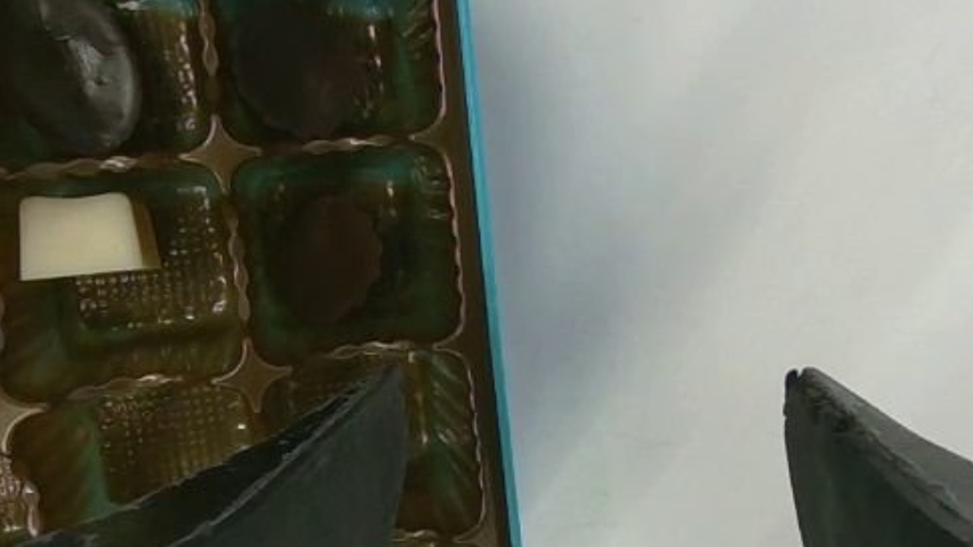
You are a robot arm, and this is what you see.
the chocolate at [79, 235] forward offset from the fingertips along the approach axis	30mm
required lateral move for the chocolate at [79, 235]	left
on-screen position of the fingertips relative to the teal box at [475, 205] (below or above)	below
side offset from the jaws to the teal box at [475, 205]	left by 23mm
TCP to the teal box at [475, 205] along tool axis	37mm
